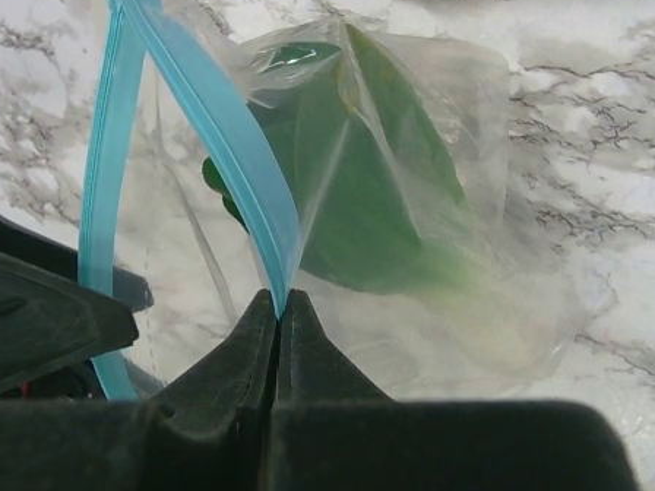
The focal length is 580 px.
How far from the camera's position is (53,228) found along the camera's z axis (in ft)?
1.742

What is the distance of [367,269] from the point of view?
26.4 cm

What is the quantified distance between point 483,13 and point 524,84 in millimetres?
53

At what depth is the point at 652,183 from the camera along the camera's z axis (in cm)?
34.2

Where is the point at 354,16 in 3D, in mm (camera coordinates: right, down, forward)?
(19, -162, 400)

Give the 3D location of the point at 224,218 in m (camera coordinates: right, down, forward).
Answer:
(-0.083, -0.022, 0.458)

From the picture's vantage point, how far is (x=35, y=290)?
7.00 inches

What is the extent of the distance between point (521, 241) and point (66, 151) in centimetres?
40.1

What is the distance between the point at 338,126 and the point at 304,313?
0.110 m

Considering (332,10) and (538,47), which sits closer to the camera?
(538,47)

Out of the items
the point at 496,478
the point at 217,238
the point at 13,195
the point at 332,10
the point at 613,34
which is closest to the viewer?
the point at 496,478

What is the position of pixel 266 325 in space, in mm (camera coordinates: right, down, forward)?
(-12, 16, 116)

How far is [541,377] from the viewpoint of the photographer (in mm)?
378

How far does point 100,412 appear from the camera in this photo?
0.112 ft

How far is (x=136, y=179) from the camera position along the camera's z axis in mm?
483

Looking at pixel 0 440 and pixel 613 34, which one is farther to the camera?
pixel 613 34

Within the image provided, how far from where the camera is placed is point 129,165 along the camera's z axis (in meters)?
0.483

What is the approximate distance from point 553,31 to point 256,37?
21.0 centimetres

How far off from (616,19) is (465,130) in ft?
0.351

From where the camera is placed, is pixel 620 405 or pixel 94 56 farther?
pixel 94 56

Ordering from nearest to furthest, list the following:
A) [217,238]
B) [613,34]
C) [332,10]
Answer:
[613,34] → [332,10] → [217,238]

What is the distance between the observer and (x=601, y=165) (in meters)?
0.352

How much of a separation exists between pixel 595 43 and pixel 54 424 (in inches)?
15.08
